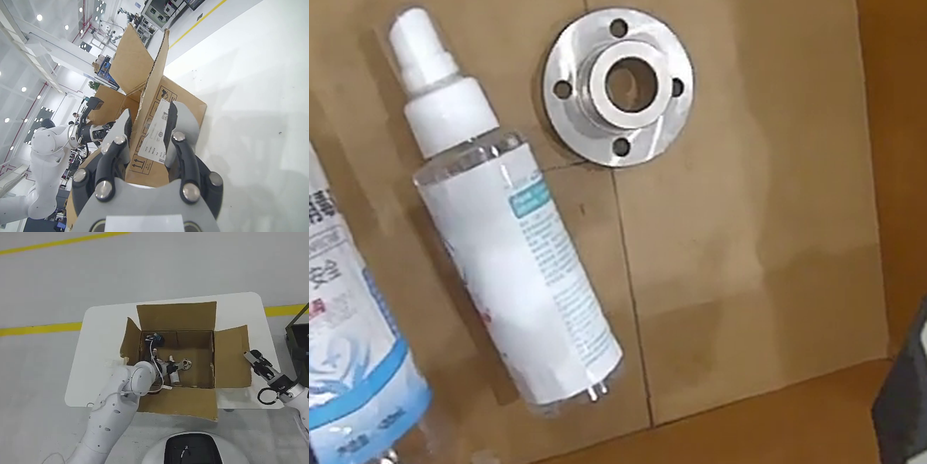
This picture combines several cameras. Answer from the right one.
distance between the small spray bottle at column 510, row 252 and the round metal flange at column 619, row 84:
3.3 inches
proximity winner the round metal flange at column 619, row 84 vs the small spray bottle at column 510, row 252:
the small spray bottle
the round metal flange at column 619, row 84 measured width:
2.3 inches
